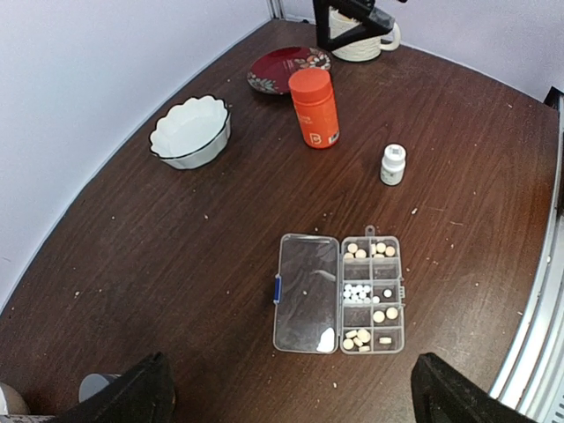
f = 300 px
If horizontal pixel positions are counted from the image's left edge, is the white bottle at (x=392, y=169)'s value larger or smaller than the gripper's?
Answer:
Larger
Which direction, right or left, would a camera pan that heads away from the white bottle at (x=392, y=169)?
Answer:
Left
